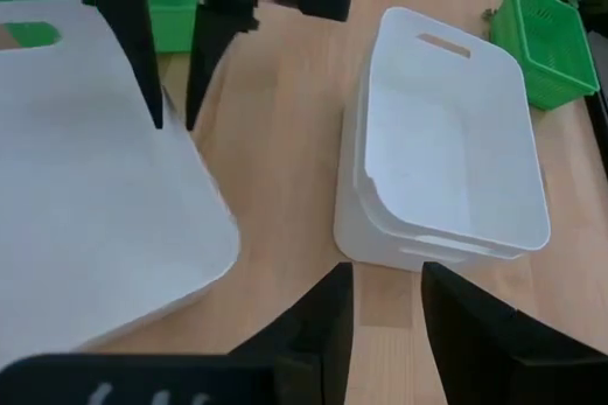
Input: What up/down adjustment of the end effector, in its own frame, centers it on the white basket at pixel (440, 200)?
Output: down by 5.9cm
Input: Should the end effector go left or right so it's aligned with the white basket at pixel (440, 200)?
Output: right
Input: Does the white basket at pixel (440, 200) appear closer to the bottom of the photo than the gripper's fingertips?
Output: no
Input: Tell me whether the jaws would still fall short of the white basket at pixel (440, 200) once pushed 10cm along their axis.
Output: yes
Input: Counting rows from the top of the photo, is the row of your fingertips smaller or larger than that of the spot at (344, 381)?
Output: smaller
